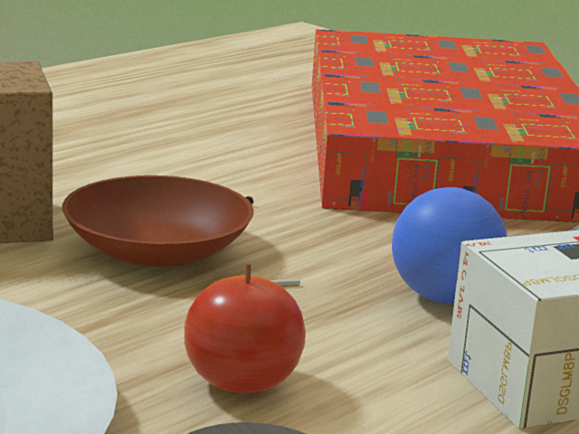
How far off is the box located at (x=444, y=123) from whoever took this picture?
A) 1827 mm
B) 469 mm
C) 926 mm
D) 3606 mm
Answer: C)
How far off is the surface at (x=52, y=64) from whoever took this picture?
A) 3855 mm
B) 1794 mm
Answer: A)
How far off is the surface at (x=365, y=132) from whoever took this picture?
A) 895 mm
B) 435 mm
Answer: A)
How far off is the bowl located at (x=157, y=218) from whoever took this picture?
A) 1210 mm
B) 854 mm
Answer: B)
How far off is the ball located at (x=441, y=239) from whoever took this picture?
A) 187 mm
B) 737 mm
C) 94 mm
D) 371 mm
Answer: B)
